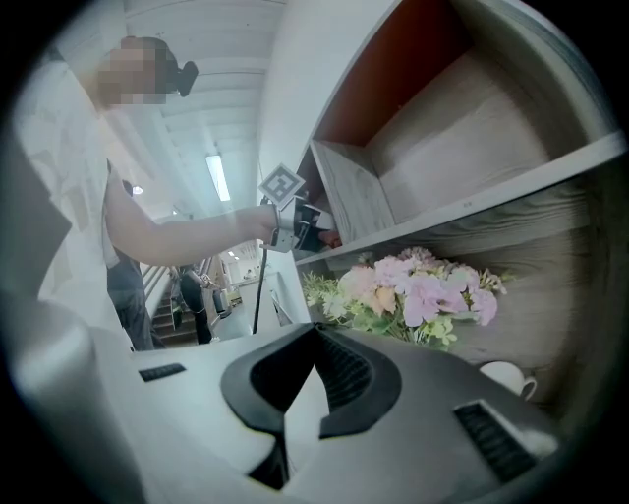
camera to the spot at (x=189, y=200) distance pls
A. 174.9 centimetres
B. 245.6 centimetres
B. 245.6 centimetres
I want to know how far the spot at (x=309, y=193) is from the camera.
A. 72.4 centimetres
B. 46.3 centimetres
B. 46.3 centimetres
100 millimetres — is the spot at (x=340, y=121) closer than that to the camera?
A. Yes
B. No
B. No
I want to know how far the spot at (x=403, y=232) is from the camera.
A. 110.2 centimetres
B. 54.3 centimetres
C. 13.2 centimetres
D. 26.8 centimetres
C. 13.2 centimetres
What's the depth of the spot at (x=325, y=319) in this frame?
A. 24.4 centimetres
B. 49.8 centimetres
B. 49.8 centimetres
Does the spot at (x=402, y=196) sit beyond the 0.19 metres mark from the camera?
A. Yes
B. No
A. Yes
